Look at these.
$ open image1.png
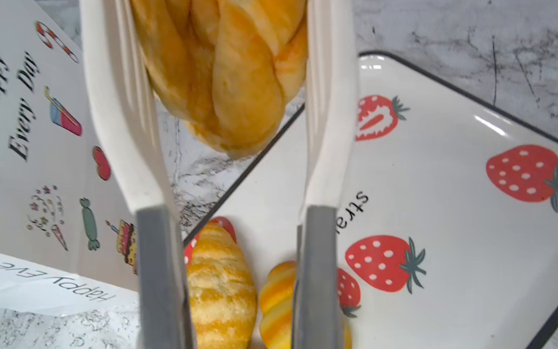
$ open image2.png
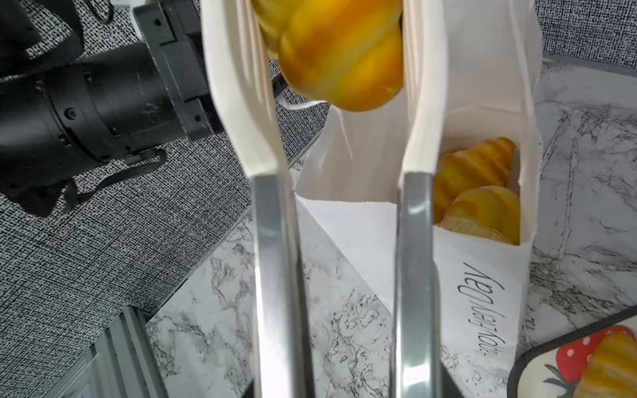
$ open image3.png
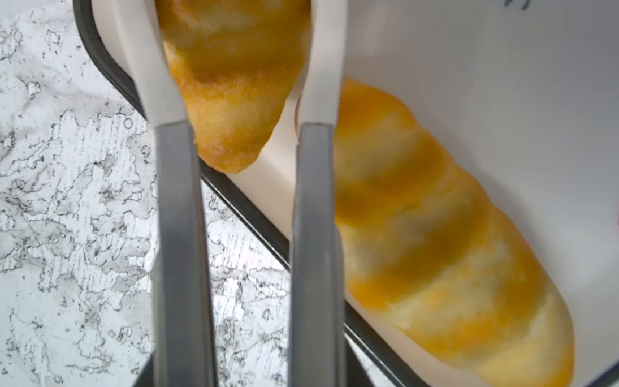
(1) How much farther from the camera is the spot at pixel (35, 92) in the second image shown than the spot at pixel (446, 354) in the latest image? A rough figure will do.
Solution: 32 mm
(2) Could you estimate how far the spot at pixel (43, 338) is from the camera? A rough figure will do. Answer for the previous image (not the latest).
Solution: 560 mm
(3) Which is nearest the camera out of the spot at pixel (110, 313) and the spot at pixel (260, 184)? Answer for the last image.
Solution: the spot at pixel (260, 184)
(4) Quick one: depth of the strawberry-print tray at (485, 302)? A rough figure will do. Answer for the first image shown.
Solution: 282 mm
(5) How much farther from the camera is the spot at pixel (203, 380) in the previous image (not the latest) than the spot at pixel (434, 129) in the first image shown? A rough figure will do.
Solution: 121 mm
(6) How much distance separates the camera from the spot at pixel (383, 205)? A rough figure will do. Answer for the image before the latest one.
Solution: 147 mm
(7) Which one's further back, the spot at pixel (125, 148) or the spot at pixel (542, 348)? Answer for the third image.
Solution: the spot at pixel (125, 148)
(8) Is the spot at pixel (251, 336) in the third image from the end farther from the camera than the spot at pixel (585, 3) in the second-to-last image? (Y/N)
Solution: N
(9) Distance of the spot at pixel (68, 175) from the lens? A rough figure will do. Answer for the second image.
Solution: 201 mm
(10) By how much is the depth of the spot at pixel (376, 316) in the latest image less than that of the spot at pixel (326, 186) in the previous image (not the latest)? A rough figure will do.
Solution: 43 mm
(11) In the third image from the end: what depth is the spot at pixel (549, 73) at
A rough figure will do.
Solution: 355 mm
